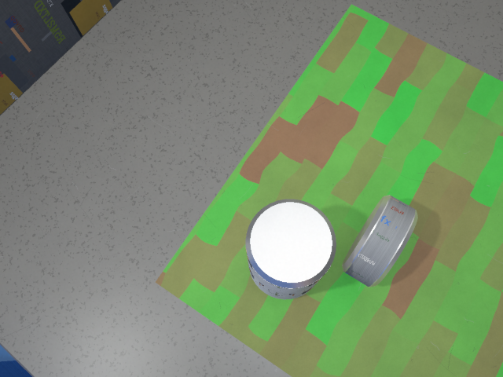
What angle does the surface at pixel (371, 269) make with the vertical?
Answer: About 36 degrees
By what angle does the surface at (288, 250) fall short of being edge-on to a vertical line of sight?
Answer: About 90 degrees
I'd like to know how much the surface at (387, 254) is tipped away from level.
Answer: About 26 degrees
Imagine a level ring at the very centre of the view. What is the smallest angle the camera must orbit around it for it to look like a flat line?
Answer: About 72 degrees
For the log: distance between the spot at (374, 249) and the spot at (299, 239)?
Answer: About 0.07 metres
